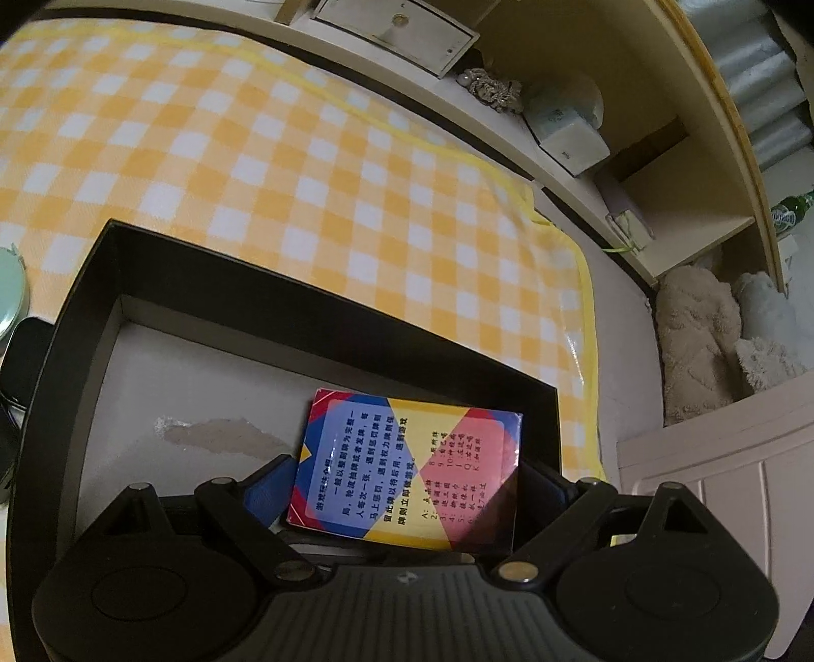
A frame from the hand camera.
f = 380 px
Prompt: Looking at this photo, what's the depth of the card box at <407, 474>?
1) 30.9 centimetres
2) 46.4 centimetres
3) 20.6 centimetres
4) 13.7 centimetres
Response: 4) 13.7 centimetres

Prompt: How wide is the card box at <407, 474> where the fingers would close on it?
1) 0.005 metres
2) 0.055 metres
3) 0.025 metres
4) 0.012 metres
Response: 2) 0.055 metres

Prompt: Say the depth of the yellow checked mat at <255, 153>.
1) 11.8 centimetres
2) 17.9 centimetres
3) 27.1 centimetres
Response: 2) 17.9 centimetres

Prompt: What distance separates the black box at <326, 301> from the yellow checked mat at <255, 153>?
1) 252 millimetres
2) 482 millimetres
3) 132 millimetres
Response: 3) 132 millimetres

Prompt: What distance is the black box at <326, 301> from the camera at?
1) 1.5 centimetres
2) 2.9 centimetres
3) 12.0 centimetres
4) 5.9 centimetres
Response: 3) 12.0 centimetres

